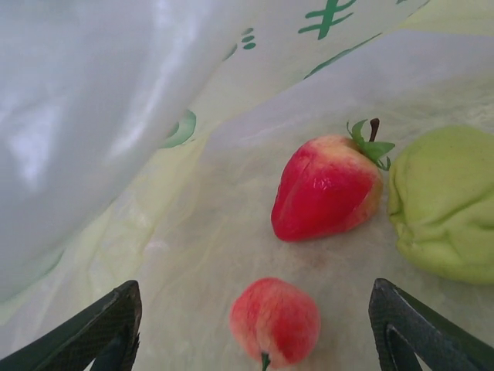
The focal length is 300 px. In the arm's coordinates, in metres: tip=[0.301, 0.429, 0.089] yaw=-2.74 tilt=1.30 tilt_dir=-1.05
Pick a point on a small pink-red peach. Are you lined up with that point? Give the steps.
Small pink-red peach: at (275, 319)
Where the gripper would land if it went straight down: (312, 356)
Error right in the picture ~ -0.010 m
Error up in the picture ~ 0.012 m
Picture right, in the arm's axes = (cos(yaw), sin(yaw)) = (cos(-2.74), sin(-2.74)) = (-0.920, -0.391)
Picture up, in the arm's axes = (-sin(yaw), cos(yaw)) = (0.391, -0.920)
Move = error right * picture right + error up * picture up = -0.010 * (-0.920, -0.391) + 0.012 * (0.391, -0.920) = (0.014, -0.007) m
Goal = tip + move = (0.301, 0.429) + (0.014, -0.007) = (0.315, 0.422) m
Length of the move = sqrt(0.014**2 + (-0.007)**2) = 0.016 m
Lined up (within 0.02 m)? 0.016 < 0.02, so yes
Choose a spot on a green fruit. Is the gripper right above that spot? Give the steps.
Green fruit: at (444, 202)
Where the gripper would land if it went straight down: (312, 356)
Error right in the picture ~ 0.070 m
Error up in the picture ~ 0.038 m
Picture right, in the arm's axes = (cos(yaw), sin(yaw)) = (cos(-2.74), sin(-2.74)) = (-0.920, -0.391)
Picture up, in the arm's axes = (-sin(yaw), cos(yaw)) = (0.391, -0.920)
Move = error right * picture right + error up * picture up = 0.070 * (-0.920, -0.391) + 0.038 * (0.391, -0.920) = (-0.050, -0.062) m
Goal = tip + move = (0.301, 0.429) + (-0.050, -0.062) = (0.251, 0.367) m
Length of the move = sqrt((-0.050)**2 + (-0.062)**2) = 0.080 m
Lined up (within 0.02 m)? 0.080 >= 0.02, so no
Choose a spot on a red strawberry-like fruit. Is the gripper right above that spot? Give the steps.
Red strawberry-like fruit: at (328, 188)
Where the gripper would land if it went straight down: (312, 356)
Error right in the picture ~ 0.027 m
Error up in the picture ~ 0.074 m
Picture right, in the arm's axes = (cos(yaw), sin(yaw)) = (cos(-2.74), sin(-2.74)) = (-0.920, -0.391)
Picture up, in the arm's axes = (-sin(yaw), cos(yaw)) = (0.391, -0.920)
Move = error right * picture right + error up * picture up = 0.027 * (-0.920, -0.391) + 0.074 * (0.391, -0.920) = (0.004, -0.079) m
Goal = tip + move = (0.301, 0.429) + (0.004, -0.079) = (0.305, 0.350) m
Length of the move = sqrt(0.004**2 + (-0.079)**2) = 0.079 m
Lined up (within 0.02 m)? 0.079 >= 0.02, so no
